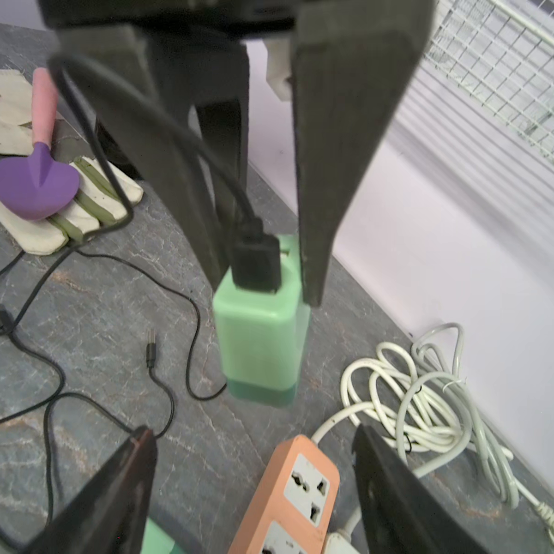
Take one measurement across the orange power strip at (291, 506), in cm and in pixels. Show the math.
Actual size ≈ 5.7 cm
Endpoints: (256, 490), (328, 523)
Apparent size = √((328 − 256)² + (523 − 490)²) = 79 px
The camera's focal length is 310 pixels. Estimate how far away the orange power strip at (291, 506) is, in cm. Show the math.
Distance = focal length × actual size ÷ apparent size = 310 × 5.7 ÷ 79 = 22.4 cm
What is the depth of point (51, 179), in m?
0.315
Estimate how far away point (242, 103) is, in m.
0.100
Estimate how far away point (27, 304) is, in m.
0.250
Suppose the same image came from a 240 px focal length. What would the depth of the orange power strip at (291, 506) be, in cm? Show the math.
Distance = focal length × actual size ÷ apparent size = 240 × 5.7 ÷ 79 = 17.3 cm
